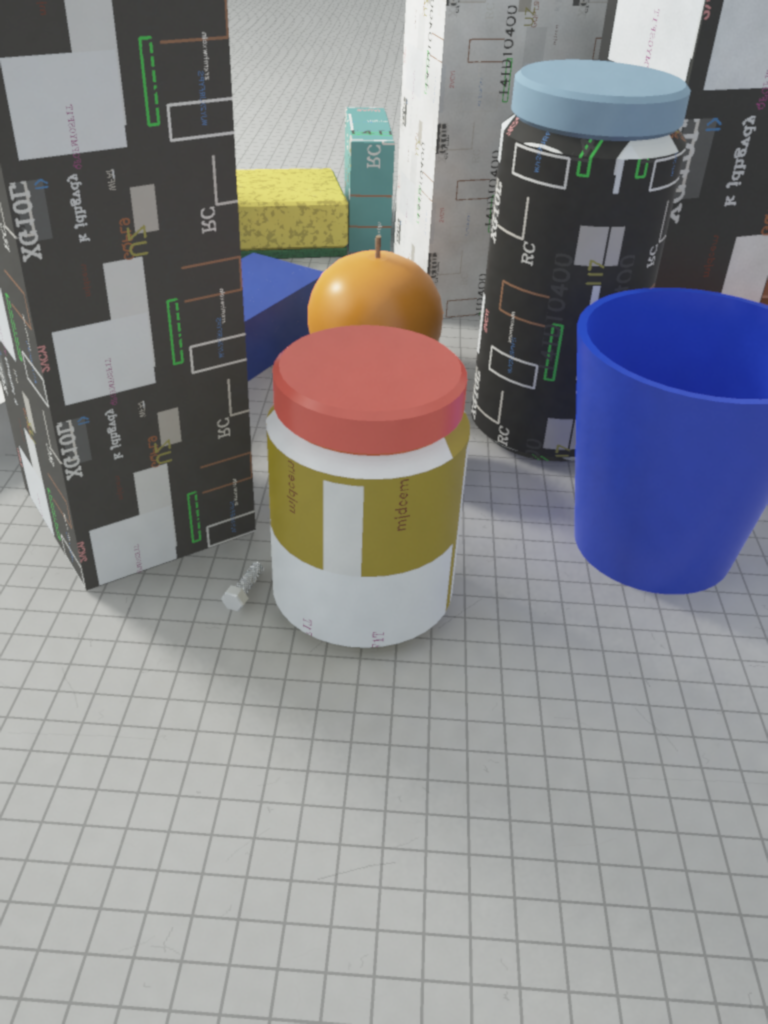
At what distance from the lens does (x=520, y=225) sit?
360 mm

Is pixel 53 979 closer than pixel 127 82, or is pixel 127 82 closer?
pixel 53 979

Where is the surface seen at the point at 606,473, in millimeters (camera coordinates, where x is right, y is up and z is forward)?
(78, 14, 325)

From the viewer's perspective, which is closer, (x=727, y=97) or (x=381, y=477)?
(x=381, y=477)

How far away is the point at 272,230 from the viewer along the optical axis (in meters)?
0.582

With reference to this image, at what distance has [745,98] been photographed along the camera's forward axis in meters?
0.392

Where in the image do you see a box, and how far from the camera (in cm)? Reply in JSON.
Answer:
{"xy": [368, 177], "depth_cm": 58.0}

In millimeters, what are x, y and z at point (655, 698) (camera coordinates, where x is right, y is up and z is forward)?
(89, -61, 305)

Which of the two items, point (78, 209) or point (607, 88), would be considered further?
point (607, 88)

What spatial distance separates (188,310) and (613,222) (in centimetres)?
16.2

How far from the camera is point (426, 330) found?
0.438 metres

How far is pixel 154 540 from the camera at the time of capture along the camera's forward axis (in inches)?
13.38

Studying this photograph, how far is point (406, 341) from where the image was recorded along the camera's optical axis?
297 millimetres

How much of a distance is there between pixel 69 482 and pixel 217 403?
5.6cm

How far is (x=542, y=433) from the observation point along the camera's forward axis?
402mm

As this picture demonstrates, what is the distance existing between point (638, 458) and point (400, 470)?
8.9cm

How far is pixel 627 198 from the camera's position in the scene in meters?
0.342

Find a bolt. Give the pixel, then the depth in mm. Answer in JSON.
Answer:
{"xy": [242, 588], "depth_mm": 331}

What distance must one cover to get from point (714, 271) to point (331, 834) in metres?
0.322
